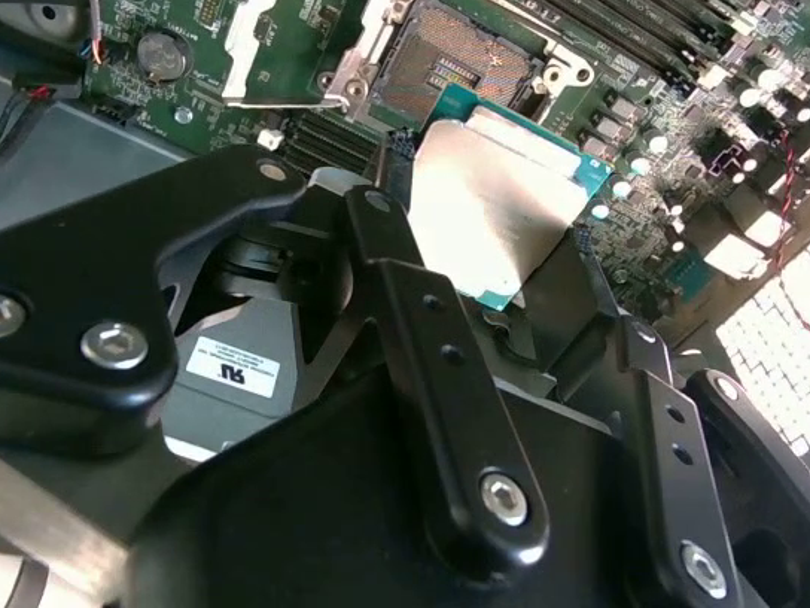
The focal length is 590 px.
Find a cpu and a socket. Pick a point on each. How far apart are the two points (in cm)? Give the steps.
Cpu: pixel (489, 215), depth ~ 14.8 cm
Socket: pixel (459, 55), depth ~ 24.4 cm
Gap across the image ~ 7.1 cm
Depth gap = 24.4 - 14.8 = 9.6 cm
Distance = sqrt(gap across the image**2 + depth gap**2) = sqrt(7.1**2 + 9.6**2) = 11.9 cm
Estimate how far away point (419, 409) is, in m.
0.070
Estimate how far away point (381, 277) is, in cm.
8.9
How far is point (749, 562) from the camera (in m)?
0.094
